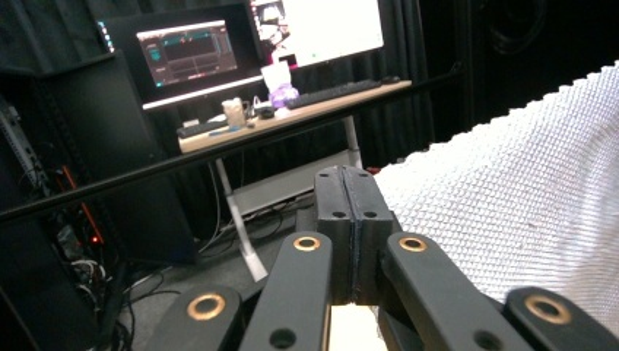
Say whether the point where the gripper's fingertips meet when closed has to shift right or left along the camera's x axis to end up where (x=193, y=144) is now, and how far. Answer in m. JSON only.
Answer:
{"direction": "left", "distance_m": 0.409}

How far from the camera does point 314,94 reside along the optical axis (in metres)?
1.488

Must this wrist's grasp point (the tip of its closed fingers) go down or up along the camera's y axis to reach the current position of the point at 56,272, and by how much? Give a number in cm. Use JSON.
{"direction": "down", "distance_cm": 33.4}

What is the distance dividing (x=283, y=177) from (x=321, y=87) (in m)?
0.656

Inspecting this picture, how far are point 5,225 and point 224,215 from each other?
1174mm

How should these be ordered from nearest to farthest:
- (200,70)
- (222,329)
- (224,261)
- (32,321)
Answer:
(222,329), (32,321), (200,70), (224,261)

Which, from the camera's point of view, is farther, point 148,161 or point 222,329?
point 148,161

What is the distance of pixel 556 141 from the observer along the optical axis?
0.191 metres

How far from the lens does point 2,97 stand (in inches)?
53.70

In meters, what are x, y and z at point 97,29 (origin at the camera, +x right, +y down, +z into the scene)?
(-1.052, -0.720, 1.552)

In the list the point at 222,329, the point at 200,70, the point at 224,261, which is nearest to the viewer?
the point at 222,329

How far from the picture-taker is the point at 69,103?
4.700 feet

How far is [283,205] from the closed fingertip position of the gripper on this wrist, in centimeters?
206.0

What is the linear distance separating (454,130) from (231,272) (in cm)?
128.3

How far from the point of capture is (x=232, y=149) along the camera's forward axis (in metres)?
0.993

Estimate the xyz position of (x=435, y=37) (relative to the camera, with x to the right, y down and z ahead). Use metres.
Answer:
(0.502, -0.552, 1.256)

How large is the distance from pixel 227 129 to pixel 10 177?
727mm

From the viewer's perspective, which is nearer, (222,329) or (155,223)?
(222,329)

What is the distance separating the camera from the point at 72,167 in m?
1.550

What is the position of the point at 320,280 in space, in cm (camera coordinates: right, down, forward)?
(0.2, 2.0, 6.0)

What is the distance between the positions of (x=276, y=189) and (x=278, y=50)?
2.283ft

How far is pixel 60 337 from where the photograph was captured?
3.754 feet

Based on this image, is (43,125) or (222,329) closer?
(222,329)

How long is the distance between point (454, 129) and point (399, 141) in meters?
1.018

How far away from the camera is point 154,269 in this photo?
179.0 centimetres

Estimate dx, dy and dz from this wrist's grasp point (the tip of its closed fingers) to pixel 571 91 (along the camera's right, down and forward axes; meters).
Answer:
(0.157, -0.061, 0.086)

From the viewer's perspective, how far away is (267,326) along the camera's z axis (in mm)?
50
